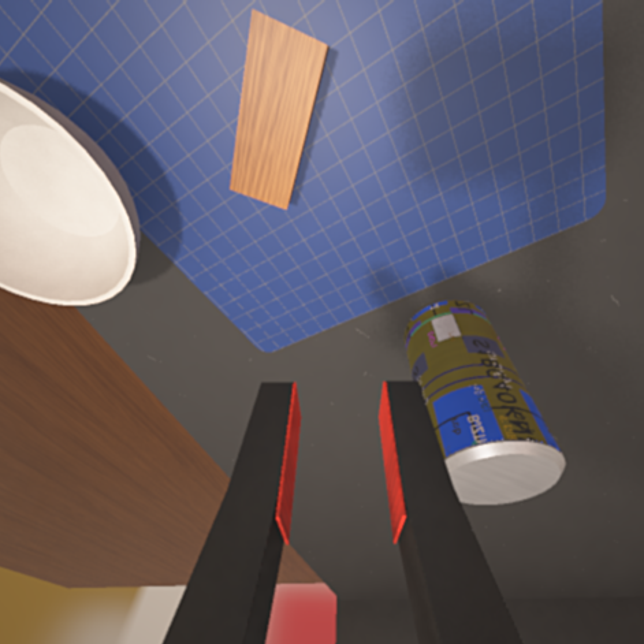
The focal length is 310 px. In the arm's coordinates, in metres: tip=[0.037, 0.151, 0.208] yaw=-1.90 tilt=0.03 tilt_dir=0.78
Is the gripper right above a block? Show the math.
Block: at (275, 108)
Where the gripper would land: (344, 226)
Gap right in the picture ≈ -0.032 m
Gap up in the picture ≈ 0.064 m
Picture right, in the arm's axes = (cos(yaw), sin(yaw)) = (cos(-1.90), sin(-1.90)) = (-0.323, -0.946)
Picture up, in the arm's axes = (-sin(yaw), cos(yaw)) = (0.946, -0.323)
Move = gap right × picture right + gap up × picture up = -0.032 × (-0.323, -0.946) + 0.064 × (0.946, -0.323) = (0.071, 0.010) m
Goal = tip + move = (0.037, 0.151) + (0.071, 0.010) = (0.108, 0.161) m
Distance to move = √(0.071² + 0.010²) = 0.072 m
Lined up (within 0.02 m)? 0.072 ≥ 0.02, so no
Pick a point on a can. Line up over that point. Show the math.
Can: at (480, 406)
Where the gripper would land: (344, 226)
Gap right in the picture ≈ 0.071 m
Gap up in the picture ≈ -0.056 m
Picture right, in the arm's axes = (cos(yaw), sin(yaw)) = (cos(-1.90), sin(-1.90)) = (-0.323, -0.946)
Picture up, in the arm's axes = (-sin(yaw), cos(yaw)) = (0.946, -0.323)
Move = gap right × picture right + gap up × picture up = 0.071 × (-0.323, -0.946) + (-0.056) × (0.946, -0.323) = (-0.076, -0.049) m
Goal = tip + move = (0.037, 0.151) + (-0.076, -0.049) = (-0.039, 0.102) m
Distance to move = √((-0.076)² + (-0.049)²) = 0.090 m
Lined up before the move (within 0.02 m)? 0.090 ≥ 0.02, so no
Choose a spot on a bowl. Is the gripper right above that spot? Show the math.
Bowl: at (12, 186)
Where the gripper would land: (344, 226)
Gap right in the picture ≈ -0.196 m
Gap up in the picture ≈ 0.026 m
Picture right, in the arm's axes = (cos(yaw), sin(yaw)) = (cos(-1.90), sin(-1.90)) = (-0.323, -0.946)
Picture up, in the arm's axes = (-sin(yaw), cos(yaw)) = (0.946, -0.323)
Move = gap right × picture right + gap up × picture up = -0.196 × (-0.323, -0.946) + 0.026 × (0.946, -0.323) = (0.088, 0.177) m
Goal = tip + move = (0.037, 0.151) + (0.088, 0.177) = (0.125, 0.328) m
Distance to move = √(0.088² + 0.177²) = 0.198 m
Lined up (within 0.02 m)? 0.198 ≥ 0.02, so no
